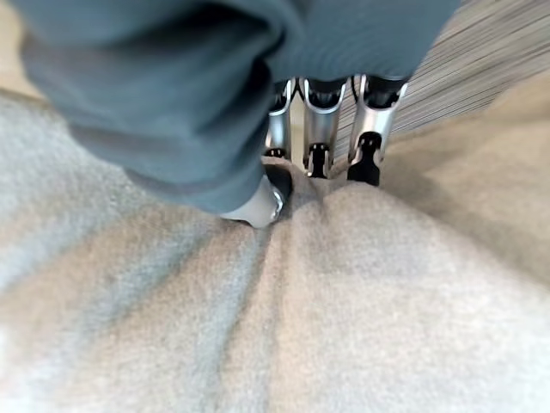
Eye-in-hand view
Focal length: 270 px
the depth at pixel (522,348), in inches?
about 2.9 inches
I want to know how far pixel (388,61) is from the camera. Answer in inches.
about 2.8 inches
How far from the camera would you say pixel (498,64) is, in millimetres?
about 464 millimetres
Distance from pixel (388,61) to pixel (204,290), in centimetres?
about 8.1 centimetres
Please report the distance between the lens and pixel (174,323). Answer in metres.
about 0.081 metres
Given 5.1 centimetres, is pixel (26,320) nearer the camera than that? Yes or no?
no
